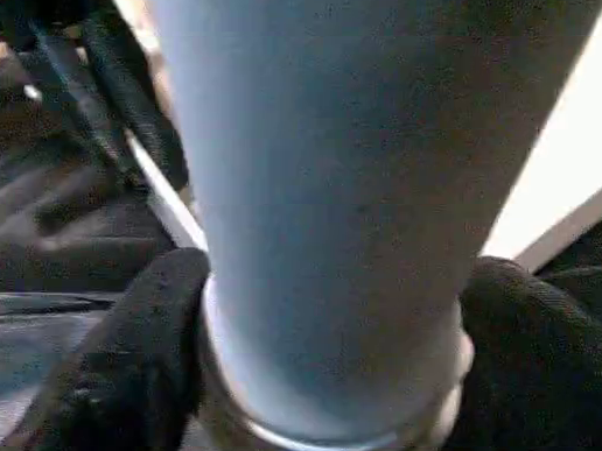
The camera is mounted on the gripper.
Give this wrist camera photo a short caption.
Smooth grey cylinder between dark gripper fingers

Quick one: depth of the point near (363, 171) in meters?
About 0.043 m

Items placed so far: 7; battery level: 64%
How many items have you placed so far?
7 items

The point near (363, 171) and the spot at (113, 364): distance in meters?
About 0.050 m

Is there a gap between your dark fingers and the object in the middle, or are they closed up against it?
closed up against it

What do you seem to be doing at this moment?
gripping a grey cylindrical object

